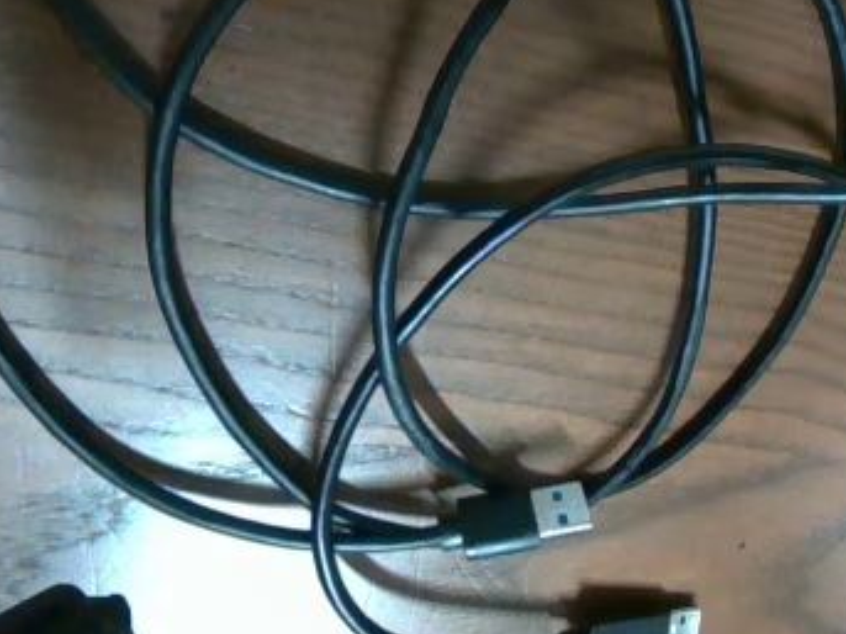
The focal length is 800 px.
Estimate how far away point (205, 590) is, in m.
0.182
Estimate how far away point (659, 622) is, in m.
0.221
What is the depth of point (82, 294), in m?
0.154
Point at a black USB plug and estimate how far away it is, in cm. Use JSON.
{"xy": [506, 521], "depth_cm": 18.4}
